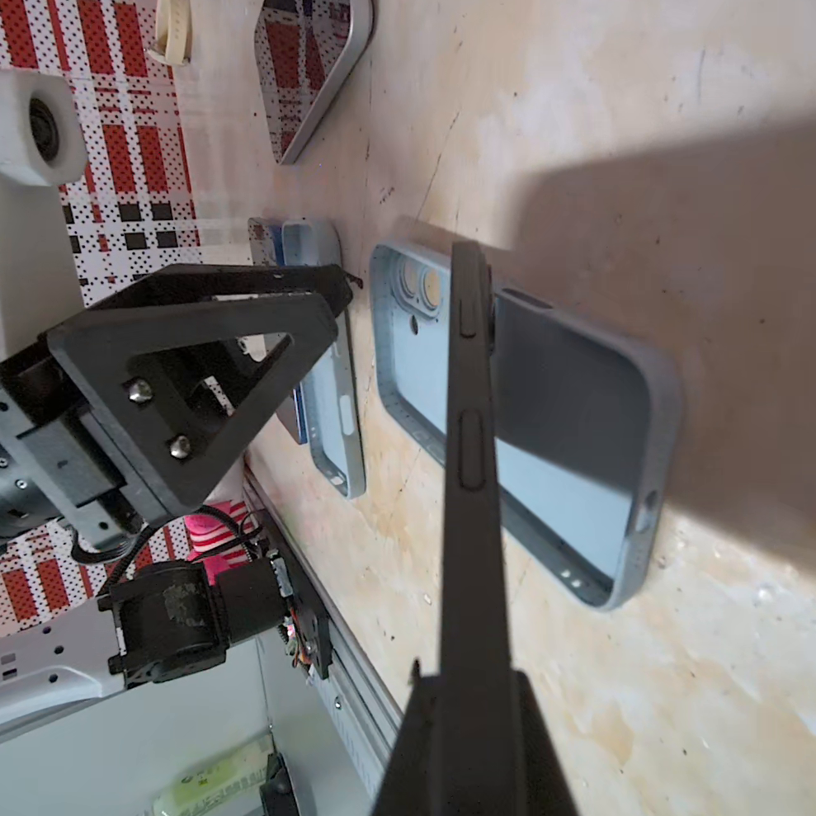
If x were measured leftward from the right edge, which of the case at pixel 569,451 and the image centre would have the higher x, the centre or the object?
(A) the centre
(B) the object
(A)

If I flick the case at pixel 569,451 sideways toward whichever left-or-right border of the image is closest, does it go right or left?
(A) right
(B) left
(A)

